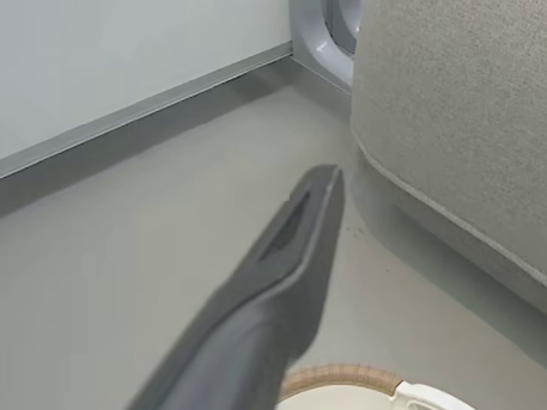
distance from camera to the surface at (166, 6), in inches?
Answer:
Close to 24.7 inches.
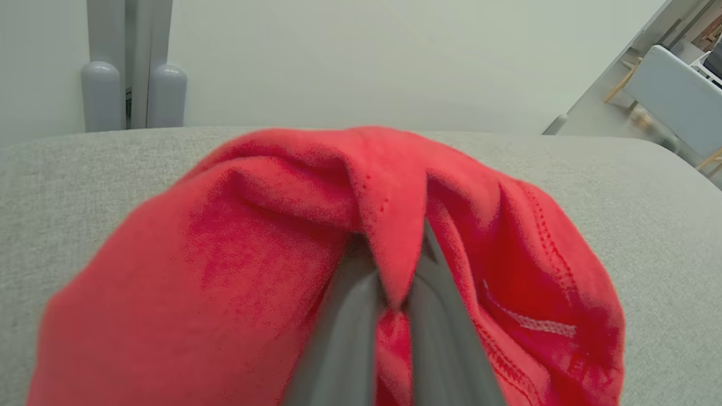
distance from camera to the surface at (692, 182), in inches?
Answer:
Close to 24.2 inches.
